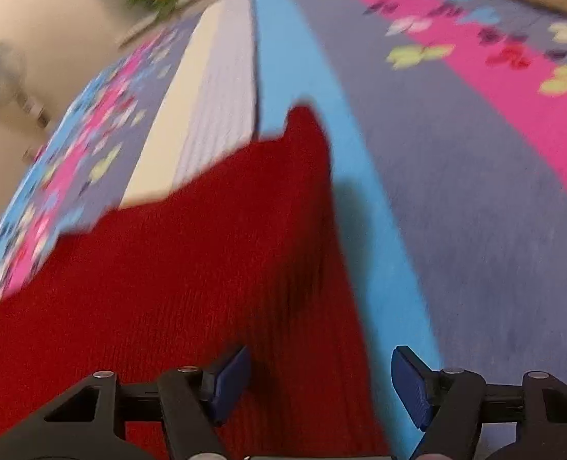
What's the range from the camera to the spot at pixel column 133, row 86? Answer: 925 mm
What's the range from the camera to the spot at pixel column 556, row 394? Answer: 67 mm
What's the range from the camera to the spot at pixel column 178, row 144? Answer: 514 mm
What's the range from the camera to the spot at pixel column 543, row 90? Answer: 285 mm
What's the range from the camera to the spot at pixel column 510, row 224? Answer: 215 mm
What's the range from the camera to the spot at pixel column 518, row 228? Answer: 210 mm
